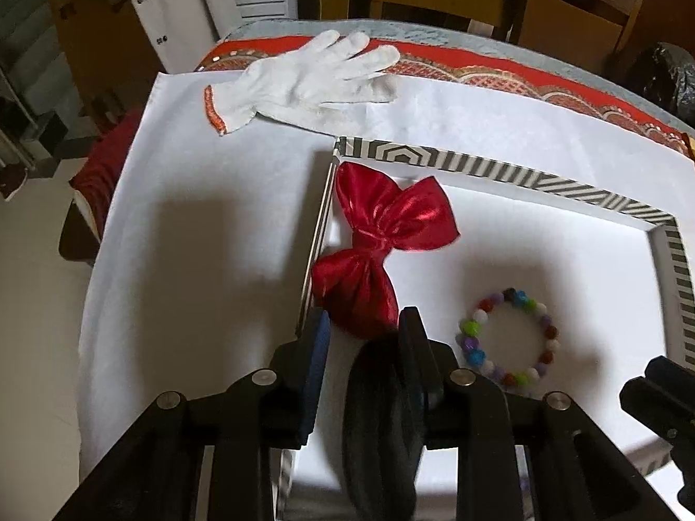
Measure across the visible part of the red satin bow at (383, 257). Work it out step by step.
Physical size ≈ 9.2 cm
Opposite edges: (363, 338), (401, 189)
Size in pixels = √((401 - 363)² + (338 - 189)²) = 154 px
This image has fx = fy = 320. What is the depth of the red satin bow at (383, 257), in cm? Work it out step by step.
Depth = focal length · physical size / size in pixels = 320 · 9.2 / 154 = 19.1 cm
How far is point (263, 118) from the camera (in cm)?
25.1
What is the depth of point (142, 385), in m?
0.154
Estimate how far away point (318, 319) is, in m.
0.110
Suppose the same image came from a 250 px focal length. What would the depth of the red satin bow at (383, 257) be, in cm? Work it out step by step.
Depth = focal length · physical size / size in pixels = 250 · 9.2 / 154 = 14.9 cm
